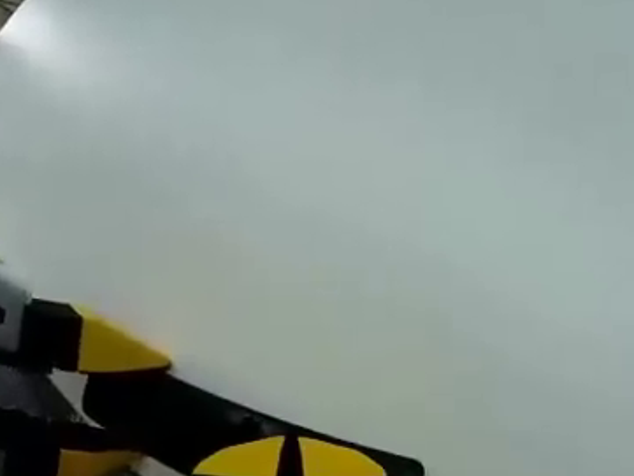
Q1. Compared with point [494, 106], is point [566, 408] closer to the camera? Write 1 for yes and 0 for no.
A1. 1

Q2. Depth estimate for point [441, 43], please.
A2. 16.5cm

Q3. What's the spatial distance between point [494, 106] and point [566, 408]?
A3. 13.1cm

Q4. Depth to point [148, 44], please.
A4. 22.1cm

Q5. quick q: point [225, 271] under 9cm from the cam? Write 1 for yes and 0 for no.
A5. 0

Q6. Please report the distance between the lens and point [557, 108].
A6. 14.2cm

